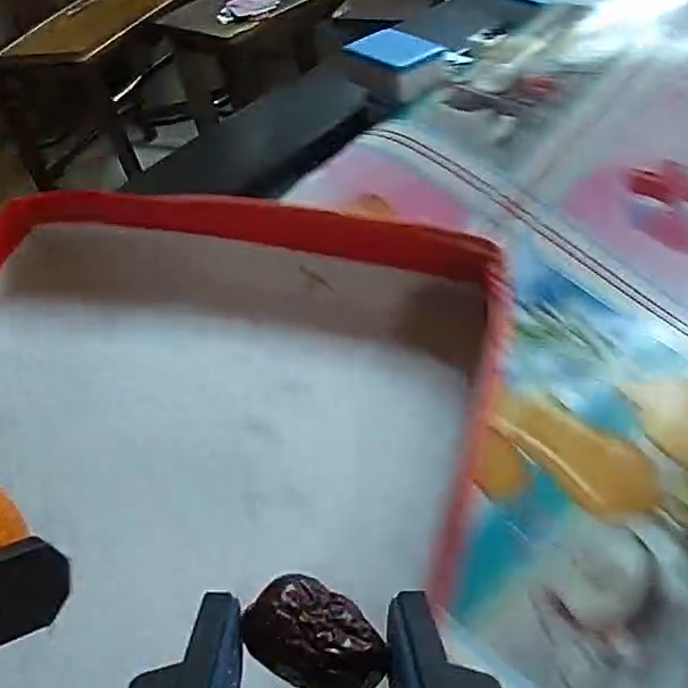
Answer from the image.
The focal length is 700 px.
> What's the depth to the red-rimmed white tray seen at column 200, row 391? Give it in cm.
Its depth is about 22.7 cm.
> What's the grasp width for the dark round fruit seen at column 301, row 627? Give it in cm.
About 1.8 cm across.
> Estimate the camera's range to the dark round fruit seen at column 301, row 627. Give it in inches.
The depth is 4.6 in.
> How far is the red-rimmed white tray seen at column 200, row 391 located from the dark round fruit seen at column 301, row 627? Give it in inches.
Somewhere around 5.0 in.
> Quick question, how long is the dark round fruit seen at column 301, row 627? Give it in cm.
Maybe 2.6 cm.
